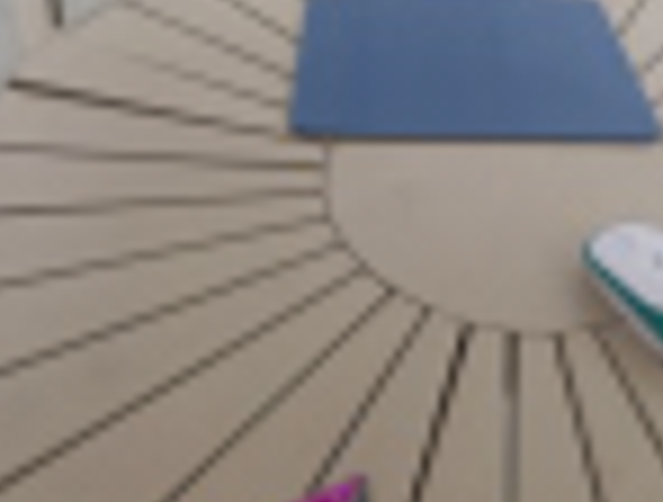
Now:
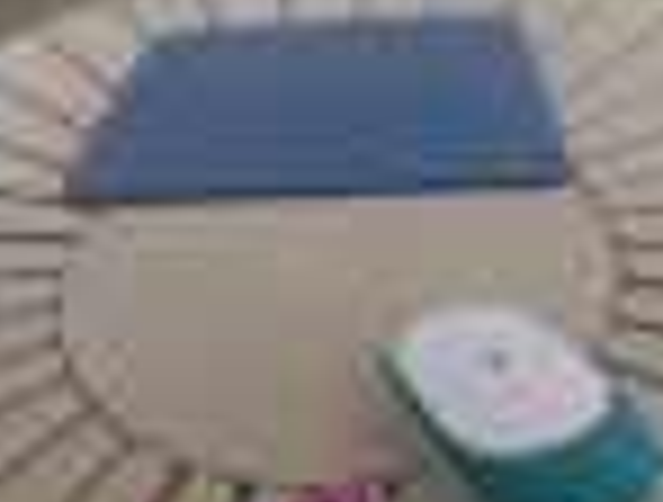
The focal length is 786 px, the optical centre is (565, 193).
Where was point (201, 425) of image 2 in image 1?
[473, 298]
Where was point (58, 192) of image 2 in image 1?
[282, 126]
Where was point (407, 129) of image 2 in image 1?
[545, 93]
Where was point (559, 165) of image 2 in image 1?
[654, 128]
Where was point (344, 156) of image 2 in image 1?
[507, 112]
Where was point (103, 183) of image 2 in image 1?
[323, 122]
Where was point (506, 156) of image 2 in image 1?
[618, 118]
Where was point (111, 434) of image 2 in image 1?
[412, 307]
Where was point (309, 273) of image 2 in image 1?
[509, 198]
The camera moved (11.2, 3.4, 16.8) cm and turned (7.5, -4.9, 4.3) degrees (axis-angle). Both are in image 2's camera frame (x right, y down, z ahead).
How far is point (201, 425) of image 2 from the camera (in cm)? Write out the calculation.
Match in image 1: (473, 298)
Lens distortion: too large to triangulate
Estimated depth ≈ 23.0 cm
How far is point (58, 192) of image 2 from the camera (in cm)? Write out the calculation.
Match in image 1: (282, 126)
Lens distortion: too large to triangulate
Estimated depth ≈ 32.9 cm
